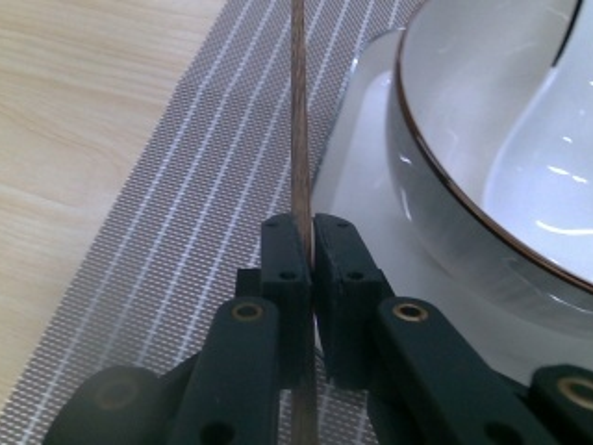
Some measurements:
Which has the larger distance to the camera, the point at (332, 403) or the white plate @ (358, 195)?

the white plate @ (358, 195)

If I'm looking through this camera, how far away is the point at (4, 101)? Round it.

19 centimetres

How far does the camera sit from the placemat @ (180, 241)? Round it.

16 centimetres

the camera and the point at (80, 375) more than 7.9 centimetres apart?

yes

From this vantage point, how far off is the point at (130, 78)? Round it.

19 centimetres

How much farther from the camera is the point at (543, 197) than the point at (403, 63)? Round it.

2 centimetres

